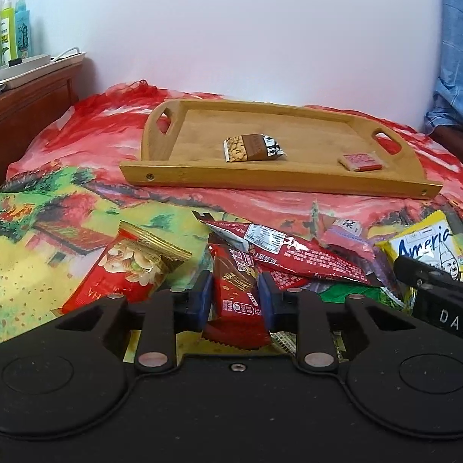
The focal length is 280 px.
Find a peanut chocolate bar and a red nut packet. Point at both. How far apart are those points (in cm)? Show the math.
Peanut chocolate bar: pixel (253, 148), depth ≈ 32.5 cm
Red nut packet: pixel (129, 270), depth ≈ 16.4 cm
Gap in the image plane ≈ 13.7 cm
Depth gap = 32.5 − 16.4 = 16.1 cm
Distance = √(gap in the image plane² + depth gap²) = √(13.7² + 16.1²) = 21.1 cm
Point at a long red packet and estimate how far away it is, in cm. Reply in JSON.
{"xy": [289, 251], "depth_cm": 19.5}
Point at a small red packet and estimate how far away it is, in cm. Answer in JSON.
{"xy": [361, 159], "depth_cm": 34.4}
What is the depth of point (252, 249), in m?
0.197
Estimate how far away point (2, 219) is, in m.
0.236
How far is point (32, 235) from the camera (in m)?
0.219
